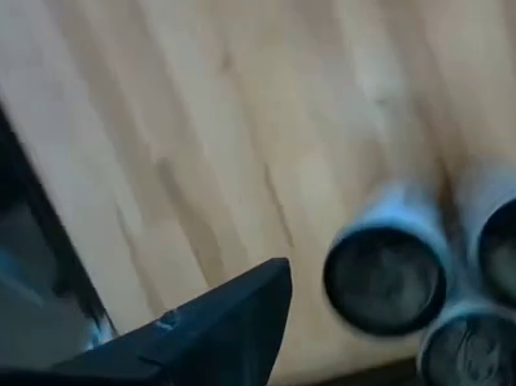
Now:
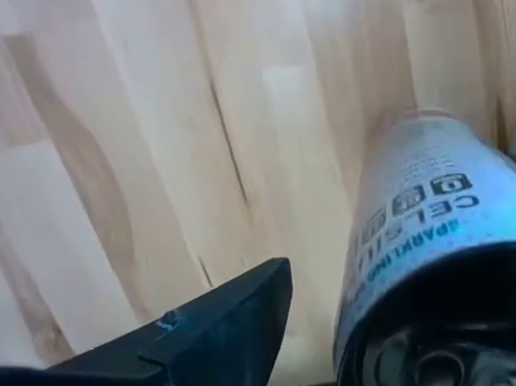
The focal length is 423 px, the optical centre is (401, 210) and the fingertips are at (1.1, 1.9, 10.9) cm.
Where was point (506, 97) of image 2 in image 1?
[445, 157]
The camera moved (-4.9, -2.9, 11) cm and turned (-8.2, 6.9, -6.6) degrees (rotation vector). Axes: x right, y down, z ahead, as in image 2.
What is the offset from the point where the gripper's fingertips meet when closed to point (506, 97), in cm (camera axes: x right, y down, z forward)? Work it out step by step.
In image 1: (445, 157)
Lens distortion: small
Corrected for the turn = (445, 157) rotated by (8.2, -6.9, 6.6) degrees = (404, 97)
Parallax in x = 404 - 506 = -102 px
Pixels from centre = 404 - 401 = 3 px
Depth = (focal length · move right - pixels from centre · move ahead) / parallax = (423 · (-4.9) - 3 · 11) / (-102) = (-2072.7 - 33) / (-102) = -2105.7 / (-102) = 20.6 cm
Right of the camera = (x - centre x) · depth / focal length = (506 - 401) · 20.6 / 423 = 5.1 cm
Down from the camera = (y - centre y) · depth / focal length = (97 - 210) · 20.6 / 423 = -5.5 cm
Offset = (right, down, depth) - fingertips = (5.1, -5.5, 20.6) - (1.1, 1.9, 10.9) = (4.0, -7.4, 9.7) cm
Would closing now pinch that exact spot? no
